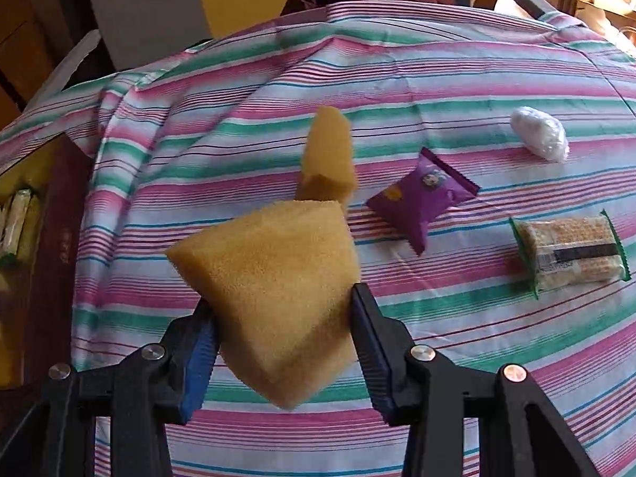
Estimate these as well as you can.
camera depth of the striped cloth:
0.306 meters
camera depth of the sponge located at <277, 272>:
0.097 meters
camera depth of the purple packet located at <420, 196>:
0.195 meters
the sponge located at <277, 272> grasp width:
0.053 meters
straight-line distance the purple packet located at <420, 196> to the sponge located at <277, 272>:
0.134 meters
